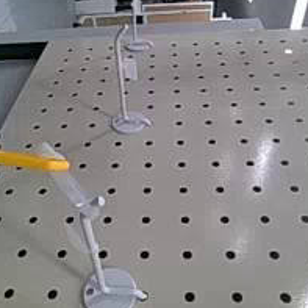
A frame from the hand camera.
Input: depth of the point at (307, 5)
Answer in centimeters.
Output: 288.9
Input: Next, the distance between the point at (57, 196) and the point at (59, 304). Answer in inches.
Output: 3.5
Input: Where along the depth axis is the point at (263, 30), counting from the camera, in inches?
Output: 19.1
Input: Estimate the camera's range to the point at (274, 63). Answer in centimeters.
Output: 41.5
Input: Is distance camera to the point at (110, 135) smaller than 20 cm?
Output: no
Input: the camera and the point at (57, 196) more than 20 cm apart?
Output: yes
